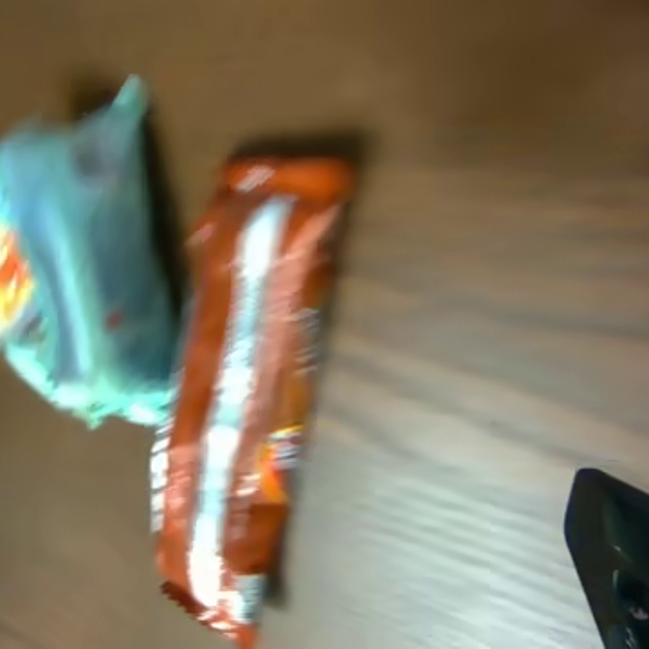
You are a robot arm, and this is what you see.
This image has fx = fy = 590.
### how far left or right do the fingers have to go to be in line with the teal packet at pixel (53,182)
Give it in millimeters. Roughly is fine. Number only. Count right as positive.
-69

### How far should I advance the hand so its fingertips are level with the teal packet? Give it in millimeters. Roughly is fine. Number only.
127

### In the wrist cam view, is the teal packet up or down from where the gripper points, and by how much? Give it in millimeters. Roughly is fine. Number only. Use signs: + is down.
-32

